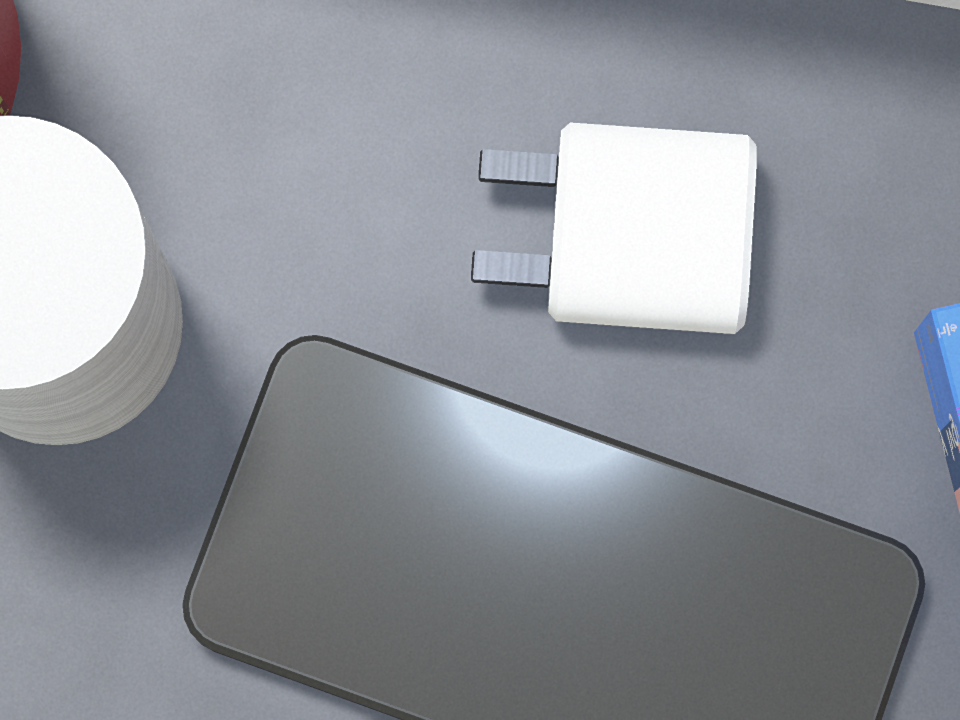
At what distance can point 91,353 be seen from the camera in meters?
0.62

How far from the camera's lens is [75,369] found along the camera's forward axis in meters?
0.62

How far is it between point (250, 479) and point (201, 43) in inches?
3.86

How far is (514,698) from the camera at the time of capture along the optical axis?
676mm

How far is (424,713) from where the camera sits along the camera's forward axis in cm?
67.5

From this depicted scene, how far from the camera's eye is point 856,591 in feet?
2.23

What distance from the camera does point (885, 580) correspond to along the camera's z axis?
679mm

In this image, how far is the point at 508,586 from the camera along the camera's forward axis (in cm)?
67.9

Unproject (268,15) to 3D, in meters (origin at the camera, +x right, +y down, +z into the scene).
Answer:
(-0.046, -0.075, 0.708)

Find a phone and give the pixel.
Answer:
[528,564]

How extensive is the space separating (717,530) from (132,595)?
0.12m

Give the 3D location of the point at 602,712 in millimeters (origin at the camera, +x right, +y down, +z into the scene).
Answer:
(26, 74, 675)

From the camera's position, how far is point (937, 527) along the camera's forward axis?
0.69 meters

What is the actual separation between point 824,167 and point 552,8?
2.71 inches

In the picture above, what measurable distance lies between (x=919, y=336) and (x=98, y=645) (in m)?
0.19
